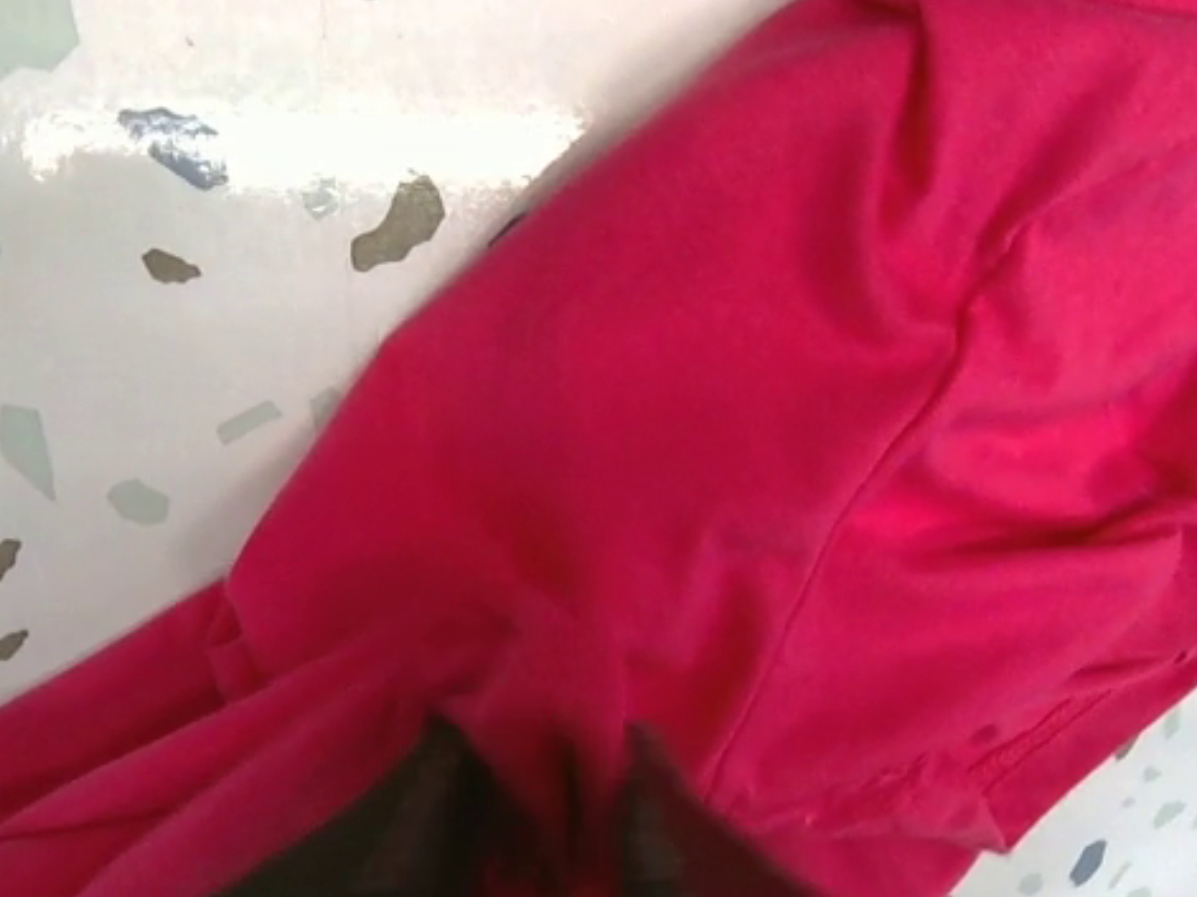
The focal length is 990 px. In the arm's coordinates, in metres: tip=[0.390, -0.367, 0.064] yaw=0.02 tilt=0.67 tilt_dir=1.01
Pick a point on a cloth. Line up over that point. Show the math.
Cloth: pixel (906, 415)
Spot straight below the gripper: (543, 733)
Error right in the picture ≈ 0.075 m
Error up in the picture ≈ 0.042 m
Picture right, in the arm's axes = (cos(yaw), sin(yaw)) = (cos(0.02), sin(0.02)) = (1.000, 0.020)
Picture up, in the arm's axes = (-sin(yaw), cos(yaw)) = (-0.020, 1.000)
Move = error right × picture right + error up × picture up = 0.075 × (1.000, 0.020) + 0.042 × (-0.020, 1.000) = (0.074, 0.044) m
Target = tip + move = (0.390, -0.367) + (0.074, 0.044) = (0.464, -0.323) m
Distance to move = √(0.074² + 0.044²) = 0.086 m
Lined up already (within 0.02 m)? 0.086 ≥ 0.02, so no
